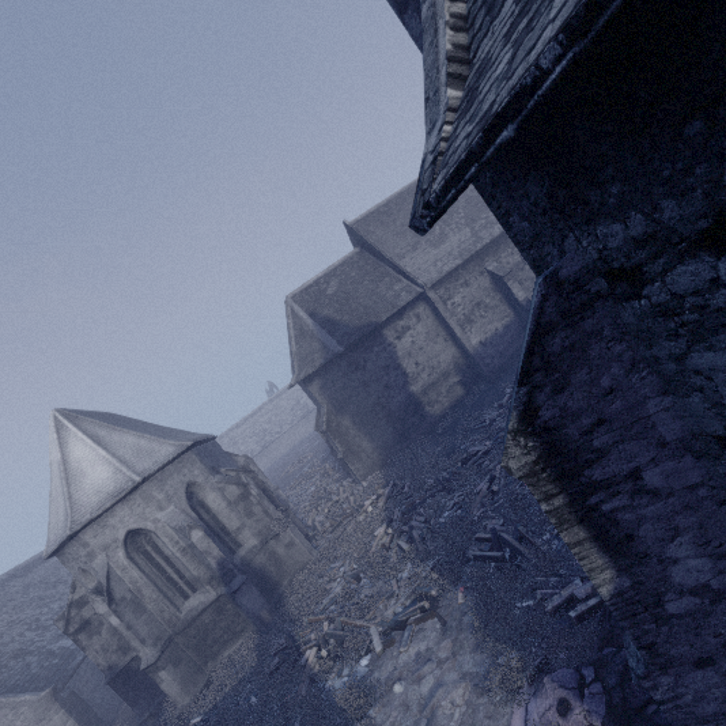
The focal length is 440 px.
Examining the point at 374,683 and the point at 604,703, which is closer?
the point at 604,703

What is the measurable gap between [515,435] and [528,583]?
23.2ft

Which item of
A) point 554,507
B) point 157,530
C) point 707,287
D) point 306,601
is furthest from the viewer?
point 157,530

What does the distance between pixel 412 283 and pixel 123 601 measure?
66.7ft

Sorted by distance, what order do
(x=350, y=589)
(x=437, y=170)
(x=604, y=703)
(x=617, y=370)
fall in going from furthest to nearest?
1. (x=350, y=589)
2. (x=604, y=703)
3. (x=617, y=370)
4. (x=437, y=170)

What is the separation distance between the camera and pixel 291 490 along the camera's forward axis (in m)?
37.8

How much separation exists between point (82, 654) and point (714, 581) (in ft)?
89.2

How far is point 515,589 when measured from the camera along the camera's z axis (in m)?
9.34

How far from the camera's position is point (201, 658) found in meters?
16.4

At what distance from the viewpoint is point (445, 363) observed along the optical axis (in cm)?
2588

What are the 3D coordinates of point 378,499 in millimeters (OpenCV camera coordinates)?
(772, 6390, 19904)

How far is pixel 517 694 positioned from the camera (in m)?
7.27

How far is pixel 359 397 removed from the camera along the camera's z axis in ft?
82.0

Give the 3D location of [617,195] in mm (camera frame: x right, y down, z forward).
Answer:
(1619, -1055, 2704)

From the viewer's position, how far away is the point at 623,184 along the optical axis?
104 inches

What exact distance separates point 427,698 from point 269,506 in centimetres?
1200

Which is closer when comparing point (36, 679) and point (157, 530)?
point (157, 530)

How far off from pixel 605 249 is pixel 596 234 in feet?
0.41

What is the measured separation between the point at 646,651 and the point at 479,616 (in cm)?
581

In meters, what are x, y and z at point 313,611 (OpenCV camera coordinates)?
(-1.73, 8.86, 15.22)

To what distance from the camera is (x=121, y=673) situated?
1704 centimetres

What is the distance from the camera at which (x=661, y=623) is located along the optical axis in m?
3.88

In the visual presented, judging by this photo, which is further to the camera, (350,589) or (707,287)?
(350,589)
